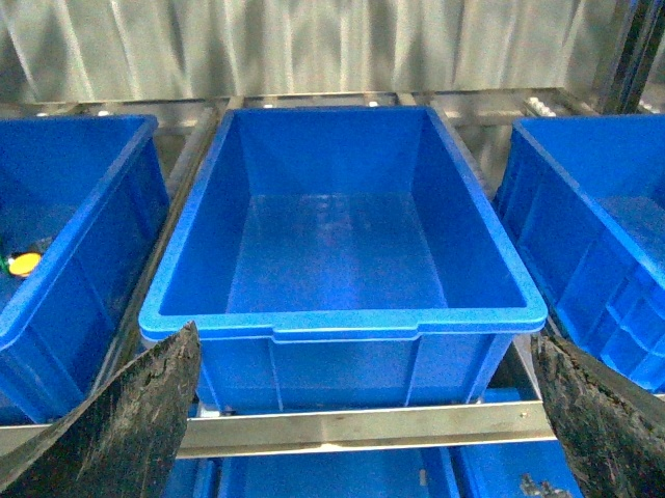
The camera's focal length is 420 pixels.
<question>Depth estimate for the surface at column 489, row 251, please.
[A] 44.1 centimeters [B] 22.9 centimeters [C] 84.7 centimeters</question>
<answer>A</answer>
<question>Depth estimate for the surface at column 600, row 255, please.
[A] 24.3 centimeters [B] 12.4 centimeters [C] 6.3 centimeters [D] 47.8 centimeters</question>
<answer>D</answer>
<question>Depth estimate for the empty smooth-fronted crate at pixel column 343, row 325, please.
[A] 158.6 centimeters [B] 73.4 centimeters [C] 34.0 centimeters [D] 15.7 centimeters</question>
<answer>C</answer>
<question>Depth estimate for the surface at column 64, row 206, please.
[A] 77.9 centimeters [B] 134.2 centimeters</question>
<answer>A</answer>
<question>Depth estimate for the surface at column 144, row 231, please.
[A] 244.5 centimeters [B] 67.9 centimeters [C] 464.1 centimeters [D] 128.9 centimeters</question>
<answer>B</answer>
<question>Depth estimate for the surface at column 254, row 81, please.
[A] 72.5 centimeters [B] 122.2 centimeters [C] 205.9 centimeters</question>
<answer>B</answer>
